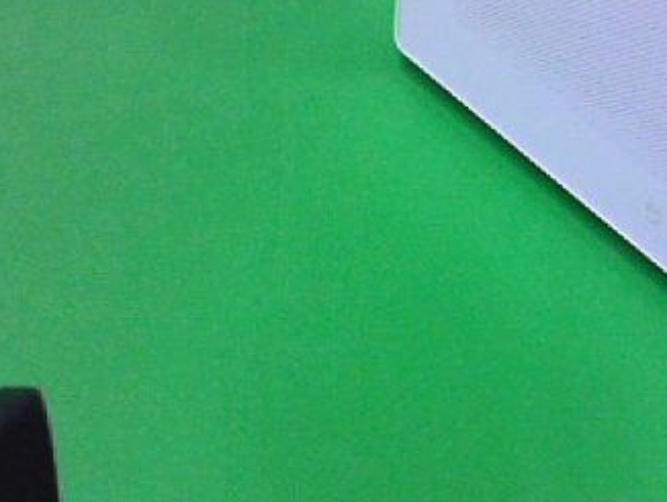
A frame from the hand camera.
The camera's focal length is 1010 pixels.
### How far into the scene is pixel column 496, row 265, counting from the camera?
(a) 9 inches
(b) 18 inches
(b)

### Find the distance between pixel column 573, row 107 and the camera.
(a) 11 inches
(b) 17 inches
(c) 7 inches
(b)

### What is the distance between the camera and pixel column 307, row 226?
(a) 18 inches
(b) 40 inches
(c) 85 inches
(a)

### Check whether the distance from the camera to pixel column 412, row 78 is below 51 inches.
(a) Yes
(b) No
(a)

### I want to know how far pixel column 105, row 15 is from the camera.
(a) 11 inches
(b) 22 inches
(b)

